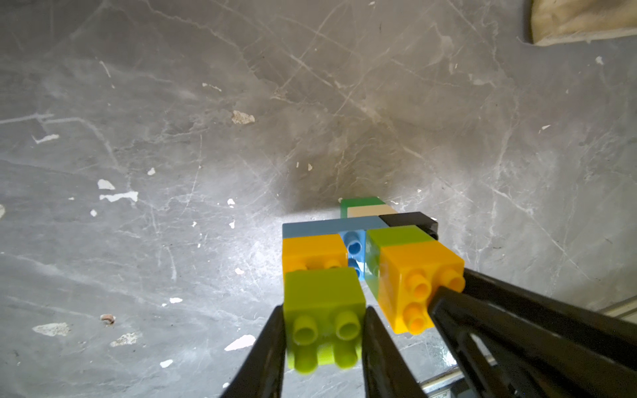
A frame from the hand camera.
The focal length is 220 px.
Is the surface at <218, 197> nearer than 10 centimeters to the camera or not? Yes or no?
No.
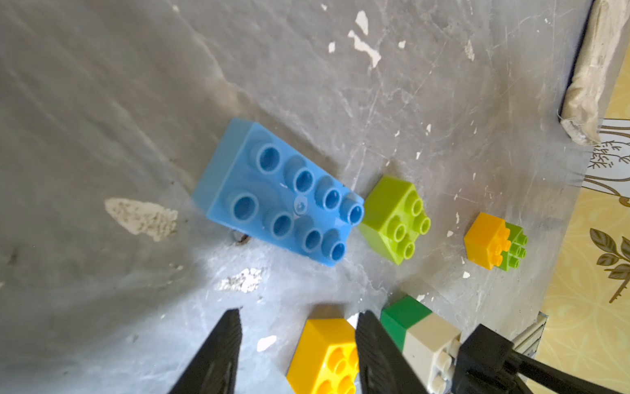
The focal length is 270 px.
Is the surface at <219, 158> nearer than 7 centimeters to the camera or not? Yes or no?
No.
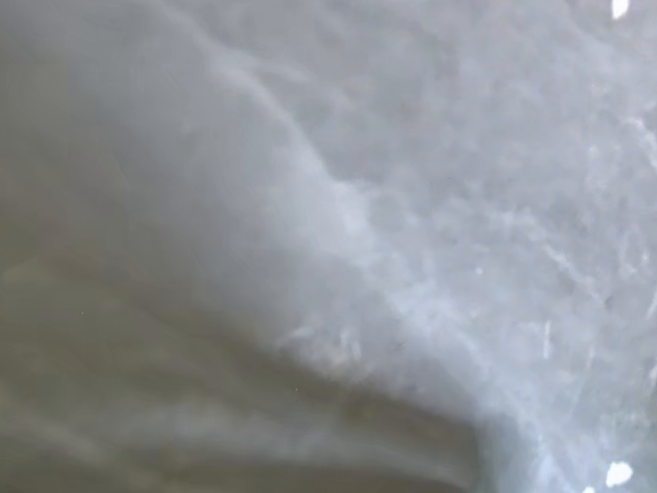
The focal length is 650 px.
Is the surface at <624, 408> nearer than 7 centimeters to the camera or not? Yes or no?
No.
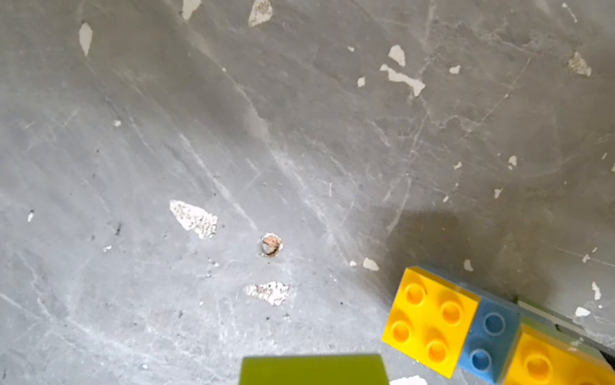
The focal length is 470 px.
Is the surface at <346, 162> nearer than 16 centimeters to the camera or not? Yes or no?
No.
